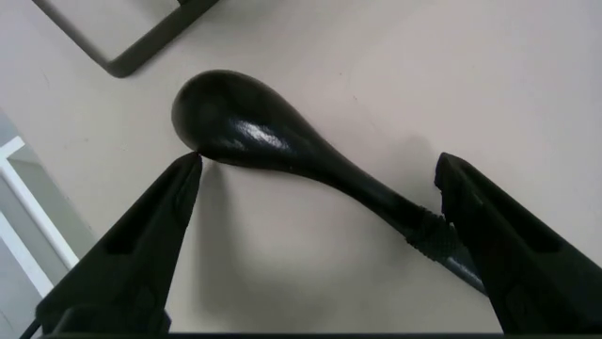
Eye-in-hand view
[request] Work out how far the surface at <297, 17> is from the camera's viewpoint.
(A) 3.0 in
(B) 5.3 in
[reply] (B)
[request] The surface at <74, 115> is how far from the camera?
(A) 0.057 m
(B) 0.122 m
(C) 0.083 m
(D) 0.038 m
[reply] (B)
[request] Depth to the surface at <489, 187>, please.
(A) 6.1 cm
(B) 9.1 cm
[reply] (B)
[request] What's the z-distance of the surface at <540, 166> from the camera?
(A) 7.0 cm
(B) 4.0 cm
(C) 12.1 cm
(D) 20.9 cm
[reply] (C)
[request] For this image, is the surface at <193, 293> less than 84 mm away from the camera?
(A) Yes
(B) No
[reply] (B)
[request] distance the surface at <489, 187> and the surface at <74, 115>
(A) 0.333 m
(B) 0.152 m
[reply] (B)
